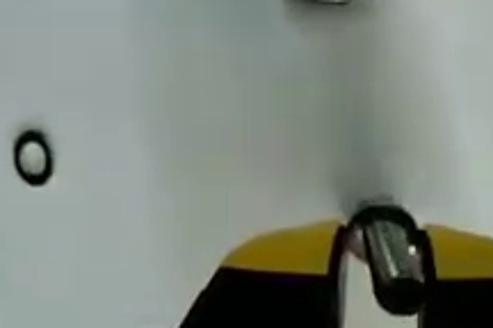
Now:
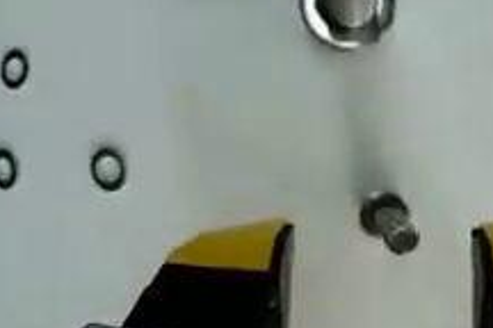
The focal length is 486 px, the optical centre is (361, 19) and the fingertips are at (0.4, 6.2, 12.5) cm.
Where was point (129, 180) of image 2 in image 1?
[56, 173]
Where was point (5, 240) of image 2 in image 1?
out of view
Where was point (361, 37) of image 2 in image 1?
out of view
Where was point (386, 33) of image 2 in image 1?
out of view
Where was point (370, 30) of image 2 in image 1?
out of view
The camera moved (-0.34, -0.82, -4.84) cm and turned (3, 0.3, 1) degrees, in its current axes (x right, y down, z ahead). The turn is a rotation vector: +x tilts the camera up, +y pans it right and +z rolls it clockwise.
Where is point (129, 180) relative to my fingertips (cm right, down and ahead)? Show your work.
Match in image 1: (56, 173)
Lens distortion: too large to triangulate
Depth ≈ 17.5 cm
Right of the camera ≈ -9.5 cm
Down from the camera ≈ 6.6 cm
From the fingertips = (right, down, depth) - fingertips = (-9.5, 6.6, 17.5) - (0.4, 6.2, 12.5) = (-9.9, 0.4, 5.0) cm
Between the fingers? no
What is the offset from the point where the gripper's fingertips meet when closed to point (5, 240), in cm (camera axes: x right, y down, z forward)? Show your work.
Match in image 1: out of view, so can't triangulate
Depth ≈ 16.2 cm
Right of the camera ≈ -16.4 cm
Down from the camera ≈ 10.2 cm
From the fingertips = (right, down, depth) - fingertips = (-16.4, 10.2, 16.2) - (0.4, 6.2, 12.5) = (-16.8, 4.0, 3.7) cm
Between the fingers? no
